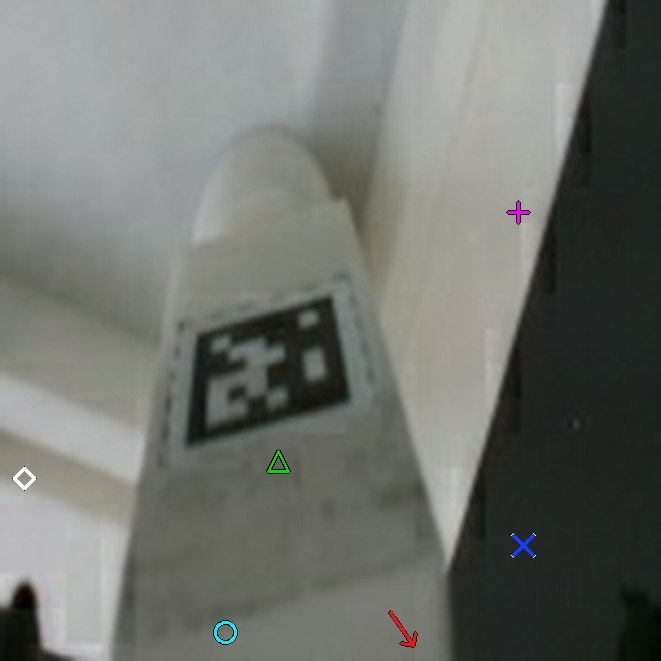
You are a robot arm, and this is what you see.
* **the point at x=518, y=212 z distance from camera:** 13 centimetres
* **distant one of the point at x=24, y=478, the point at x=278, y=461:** the point at x=24, y=478
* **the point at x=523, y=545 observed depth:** 19 centimetres
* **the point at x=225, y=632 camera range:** 6 centimetres
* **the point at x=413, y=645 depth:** 6 centimetres
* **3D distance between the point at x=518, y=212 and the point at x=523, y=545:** 7 centimetres
